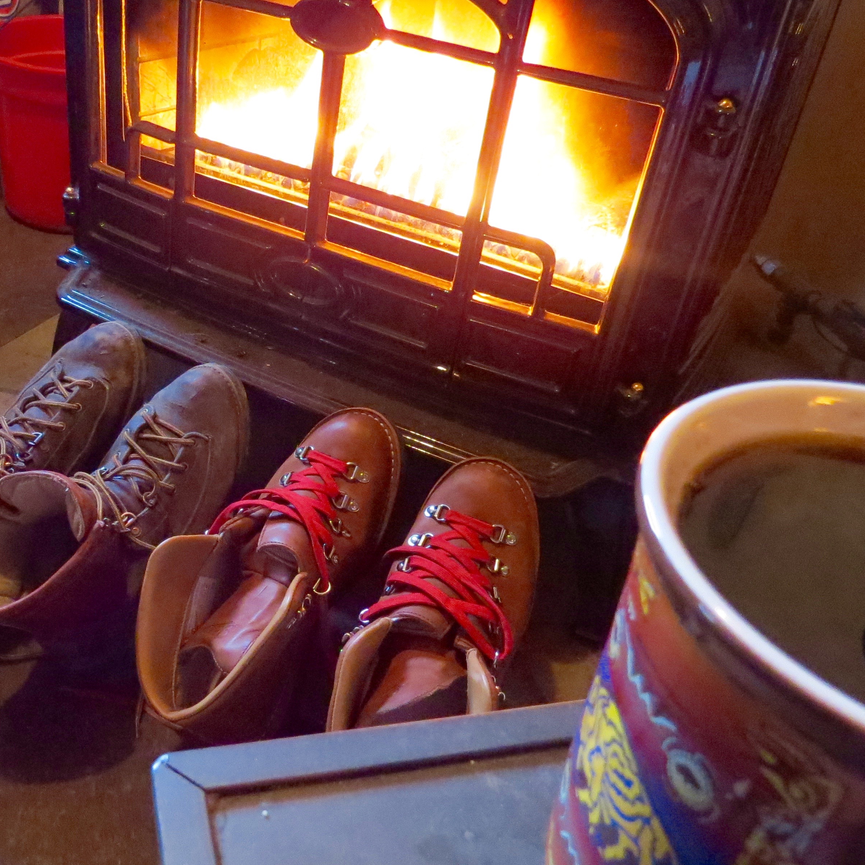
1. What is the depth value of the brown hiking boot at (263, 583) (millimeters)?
about 953 mm
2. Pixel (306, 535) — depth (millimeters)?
about 971 mm
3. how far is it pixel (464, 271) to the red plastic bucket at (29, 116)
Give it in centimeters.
about 73.5 cm
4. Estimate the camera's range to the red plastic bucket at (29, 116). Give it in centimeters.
about 155.3 cm
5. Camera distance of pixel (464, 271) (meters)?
about 1.016 m
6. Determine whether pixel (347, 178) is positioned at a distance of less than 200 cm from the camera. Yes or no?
yes
